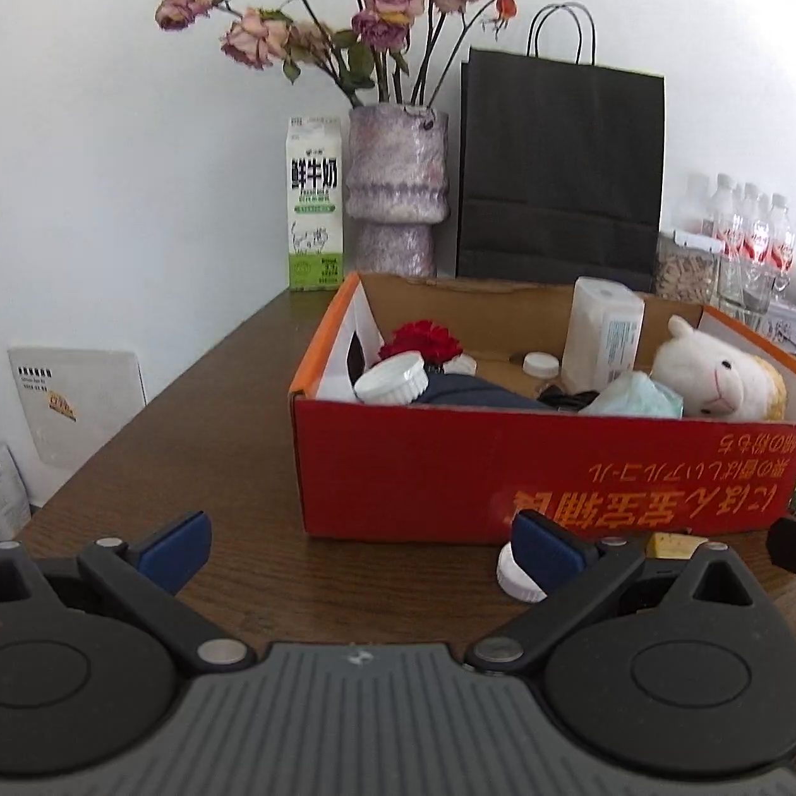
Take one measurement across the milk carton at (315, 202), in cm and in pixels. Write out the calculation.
Physical size ≈ 7.0 cm
Opposite edges: (287, 203), (342, 202)
Size in the image = √((342 - 287)² + (203 - 202)²) = 55 px
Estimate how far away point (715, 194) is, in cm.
50.7
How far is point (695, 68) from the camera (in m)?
0.445
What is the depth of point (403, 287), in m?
0.377
